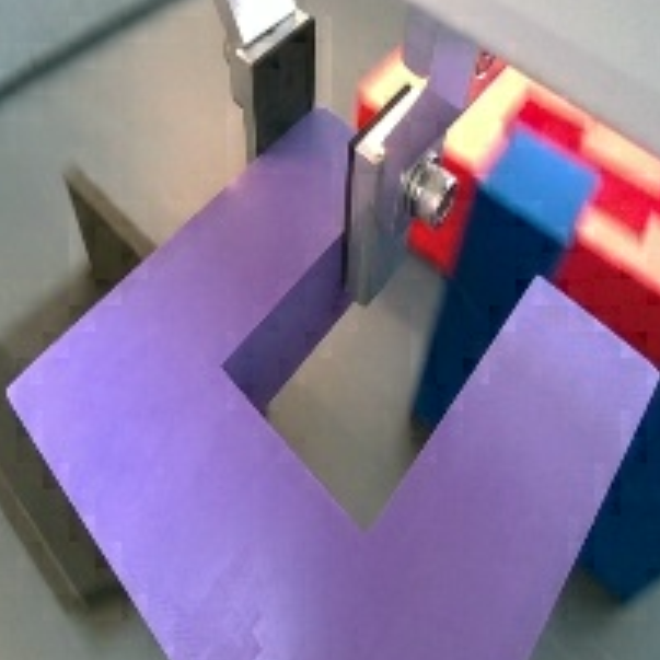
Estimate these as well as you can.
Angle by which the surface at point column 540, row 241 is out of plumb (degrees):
1
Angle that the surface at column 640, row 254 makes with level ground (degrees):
1
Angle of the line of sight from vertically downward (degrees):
39
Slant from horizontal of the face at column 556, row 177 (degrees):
1
